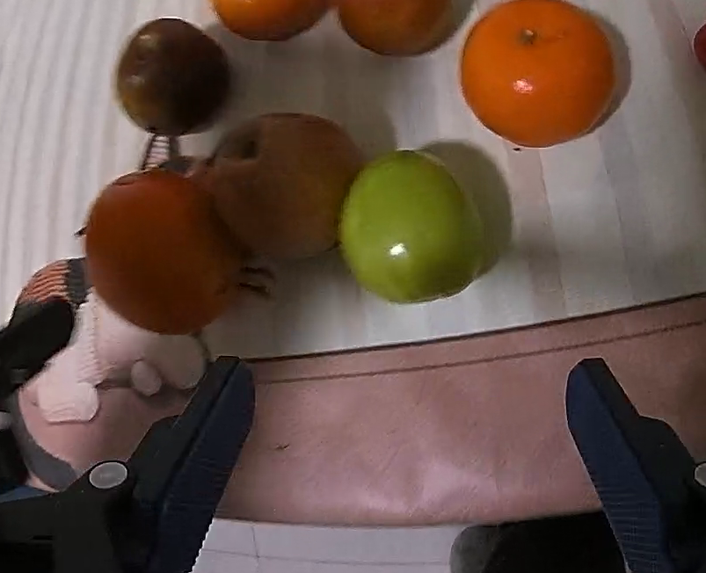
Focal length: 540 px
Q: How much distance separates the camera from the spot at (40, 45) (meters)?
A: 0.40
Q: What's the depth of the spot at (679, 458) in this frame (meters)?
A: 0.07
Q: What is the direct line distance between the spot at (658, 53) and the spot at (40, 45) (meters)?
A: 0.49
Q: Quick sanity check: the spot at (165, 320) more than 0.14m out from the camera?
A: Yes.
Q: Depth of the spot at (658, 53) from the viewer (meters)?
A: 0.18
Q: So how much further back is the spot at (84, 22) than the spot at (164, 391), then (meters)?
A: 0.10
